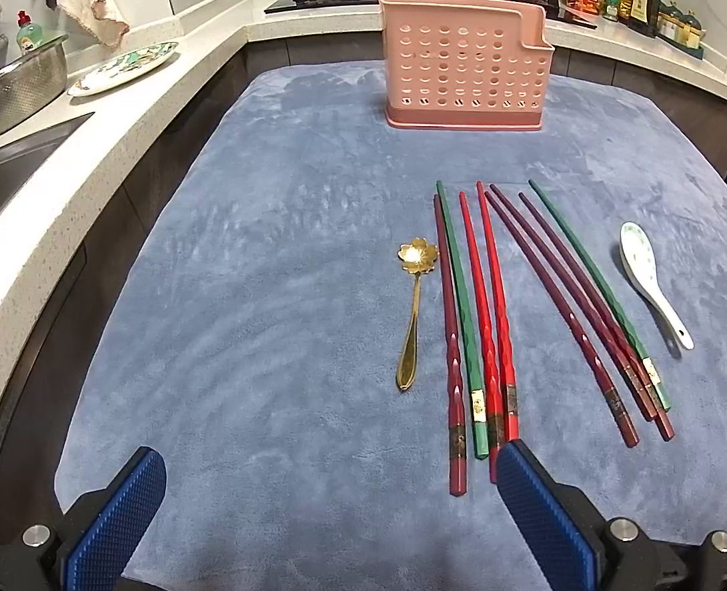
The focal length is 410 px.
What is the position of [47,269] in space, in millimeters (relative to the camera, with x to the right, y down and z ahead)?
(-251, -26, 257)

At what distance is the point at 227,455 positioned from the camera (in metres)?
0.213

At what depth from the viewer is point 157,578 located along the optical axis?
16.8cm

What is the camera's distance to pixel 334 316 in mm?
271

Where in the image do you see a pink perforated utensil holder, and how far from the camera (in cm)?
(467, 71), 37.1 cm

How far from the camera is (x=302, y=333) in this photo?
263 mm

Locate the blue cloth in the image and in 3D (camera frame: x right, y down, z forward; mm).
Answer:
(273, 294), at (-63, -1, 285)

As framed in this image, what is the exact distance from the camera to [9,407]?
0.671 ft

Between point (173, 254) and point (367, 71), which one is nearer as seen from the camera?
point (173, 254)

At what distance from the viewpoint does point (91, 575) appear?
0.053m

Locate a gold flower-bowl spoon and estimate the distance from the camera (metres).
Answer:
[413,314], 0.269 metres

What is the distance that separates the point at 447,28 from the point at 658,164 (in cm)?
30.7

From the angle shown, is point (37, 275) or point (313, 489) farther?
point (37, 275)

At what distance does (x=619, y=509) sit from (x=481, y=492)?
8.8 cm

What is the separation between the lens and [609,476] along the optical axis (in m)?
0.191

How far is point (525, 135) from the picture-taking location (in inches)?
16.58

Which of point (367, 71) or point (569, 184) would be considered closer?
point (569, 184)

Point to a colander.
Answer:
[17, 91]

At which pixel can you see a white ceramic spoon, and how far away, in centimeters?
[653,287], 26.5 centimeters

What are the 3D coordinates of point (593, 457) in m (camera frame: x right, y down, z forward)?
(0.137, 0.091, 0.200)

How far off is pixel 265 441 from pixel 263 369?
0.049 meters

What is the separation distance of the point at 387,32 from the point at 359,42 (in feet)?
1.436
